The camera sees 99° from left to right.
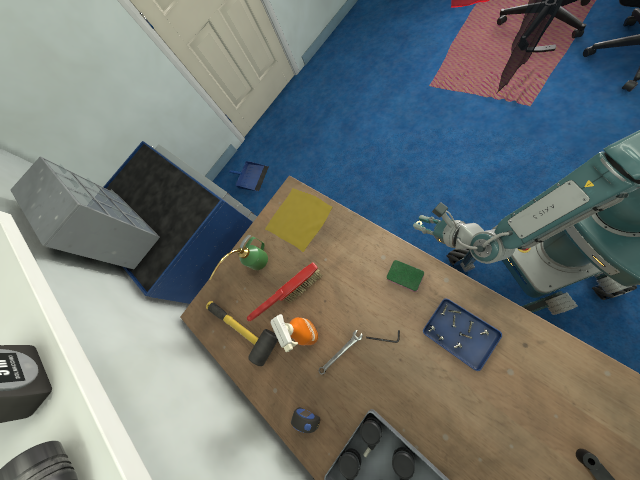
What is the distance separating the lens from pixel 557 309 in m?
1.09

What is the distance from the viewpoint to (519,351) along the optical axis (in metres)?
0.69

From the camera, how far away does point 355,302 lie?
86.0 centimetres

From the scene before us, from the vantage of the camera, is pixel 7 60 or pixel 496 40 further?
pixel 496 40

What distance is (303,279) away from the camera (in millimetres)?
877

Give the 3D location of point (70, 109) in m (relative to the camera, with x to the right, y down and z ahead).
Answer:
(-1.421, -0.743, 1.558)

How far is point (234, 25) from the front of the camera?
6.581 ft

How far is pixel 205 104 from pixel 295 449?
89.41 inches

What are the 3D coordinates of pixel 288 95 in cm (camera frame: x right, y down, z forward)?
(-29.6, -135.6, 256.7)

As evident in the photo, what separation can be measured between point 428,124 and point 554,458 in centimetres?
194.3

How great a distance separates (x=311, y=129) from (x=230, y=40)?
857 mm

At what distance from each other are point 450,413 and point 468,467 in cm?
11.1

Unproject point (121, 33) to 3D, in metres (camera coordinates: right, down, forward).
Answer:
(-1.131, -1.177, 1.559)

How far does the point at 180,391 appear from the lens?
0.72 meters

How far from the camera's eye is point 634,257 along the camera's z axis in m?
0.72

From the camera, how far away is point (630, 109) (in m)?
1.61

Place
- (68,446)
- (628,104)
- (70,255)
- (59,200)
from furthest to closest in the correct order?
1. (628,104)
2. (70,255)
3. (59,200)
4. (68,446)

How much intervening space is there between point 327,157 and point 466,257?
4.175ft

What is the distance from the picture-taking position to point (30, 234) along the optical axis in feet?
3.00

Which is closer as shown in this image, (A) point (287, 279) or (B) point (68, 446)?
(B) point (68, 446)

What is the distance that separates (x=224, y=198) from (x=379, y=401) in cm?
100.0

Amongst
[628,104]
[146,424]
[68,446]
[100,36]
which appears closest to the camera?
[68,446]

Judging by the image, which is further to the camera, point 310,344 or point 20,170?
point 20,170
